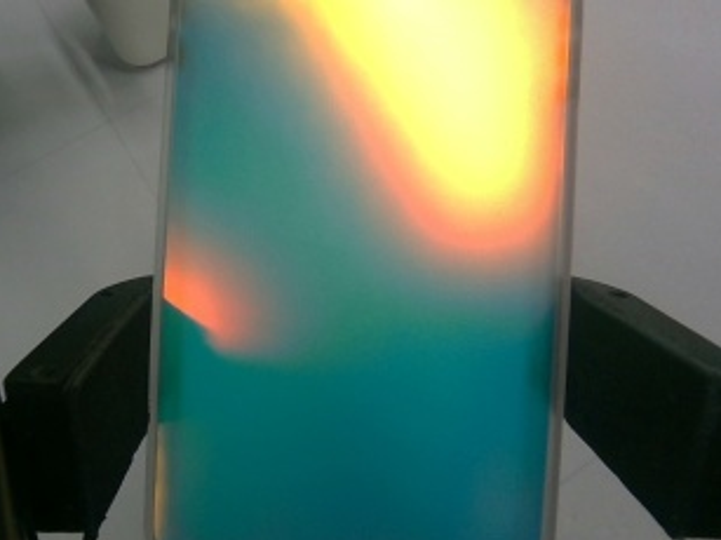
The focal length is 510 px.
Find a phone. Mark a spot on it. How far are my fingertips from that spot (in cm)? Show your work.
Where the fingertips would meet: at (347, 311), depth ≈ 11.2 cm
Phone: at (360, 322), depth ≈ 7.7 cm
Forward = object depth − fingertip depth = 7.7 − 11.2 = -3.5 cm
Right of the fingertips ≈ -0.1 cm
Down from the fingertips ≈ 0.0 cm
Distance = √(forward² + right² + down²) = √((-3.5)² + (-0.1)² + 0.0²) = 3.5 cm
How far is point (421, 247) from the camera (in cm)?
7.7
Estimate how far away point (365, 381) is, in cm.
7.7
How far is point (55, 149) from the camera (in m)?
0.321
